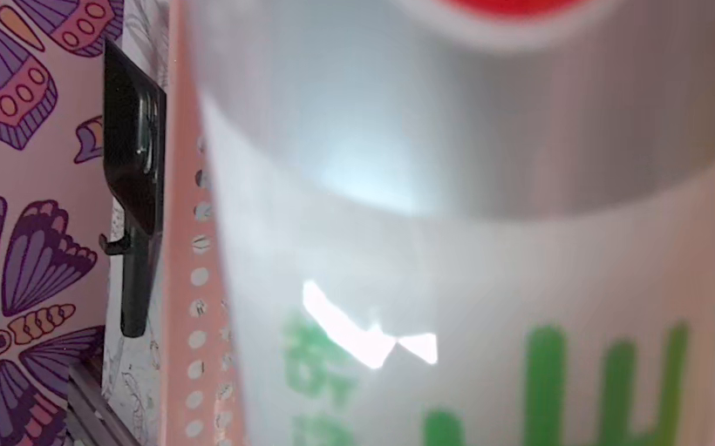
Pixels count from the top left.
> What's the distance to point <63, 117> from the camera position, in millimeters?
602 millimetres.
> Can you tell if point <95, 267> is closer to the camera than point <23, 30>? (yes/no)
No.
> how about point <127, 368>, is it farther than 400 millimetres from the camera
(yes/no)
Yes.
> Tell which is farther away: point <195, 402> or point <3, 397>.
Point <3, 397>.
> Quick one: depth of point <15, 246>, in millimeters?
612 millimetres.
